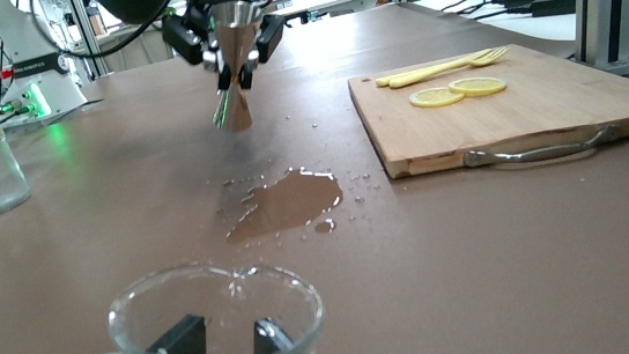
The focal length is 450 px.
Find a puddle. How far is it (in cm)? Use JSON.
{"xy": [289, 204], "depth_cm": 38.8}
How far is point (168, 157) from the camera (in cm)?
59.4
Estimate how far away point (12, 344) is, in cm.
29.8
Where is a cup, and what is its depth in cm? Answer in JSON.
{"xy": [215, 340], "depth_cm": 14.9}
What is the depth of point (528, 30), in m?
0.766
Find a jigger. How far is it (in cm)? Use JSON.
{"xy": [238, 19], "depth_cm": 36.1}
